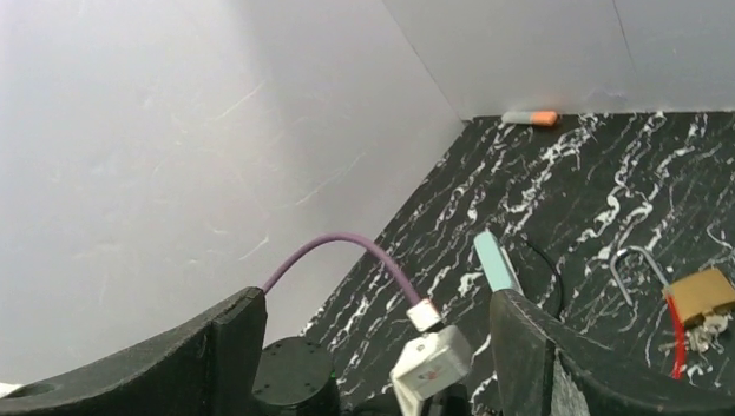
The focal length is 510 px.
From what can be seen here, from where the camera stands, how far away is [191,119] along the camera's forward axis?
782mm

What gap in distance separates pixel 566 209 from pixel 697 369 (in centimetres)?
28.8

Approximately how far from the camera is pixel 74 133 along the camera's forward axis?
27.73 inches

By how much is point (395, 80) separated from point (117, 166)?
1.639 feet

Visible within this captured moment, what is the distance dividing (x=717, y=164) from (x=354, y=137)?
0.568 meters

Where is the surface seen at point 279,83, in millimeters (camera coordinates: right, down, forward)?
(-141, -201, 849)

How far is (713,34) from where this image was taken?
58.6 centimetres

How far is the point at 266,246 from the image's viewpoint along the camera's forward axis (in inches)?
33.96

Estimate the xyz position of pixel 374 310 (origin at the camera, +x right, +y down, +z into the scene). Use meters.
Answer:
(0.012, 0.159, 0.784)

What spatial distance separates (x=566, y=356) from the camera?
3.36 inches

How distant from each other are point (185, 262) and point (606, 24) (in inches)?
27.22

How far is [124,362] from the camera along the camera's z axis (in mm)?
90

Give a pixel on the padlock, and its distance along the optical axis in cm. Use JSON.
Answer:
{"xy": [703, 295], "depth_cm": 46.3}

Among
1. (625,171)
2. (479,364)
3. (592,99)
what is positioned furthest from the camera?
(592,99)

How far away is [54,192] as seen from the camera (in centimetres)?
69.8

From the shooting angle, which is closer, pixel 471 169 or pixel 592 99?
pixel 592 99

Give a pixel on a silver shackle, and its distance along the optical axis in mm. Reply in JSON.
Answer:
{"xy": [635, 264], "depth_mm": 553}

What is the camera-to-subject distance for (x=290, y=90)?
0.862m

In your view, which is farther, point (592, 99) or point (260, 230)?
point (260, 230)
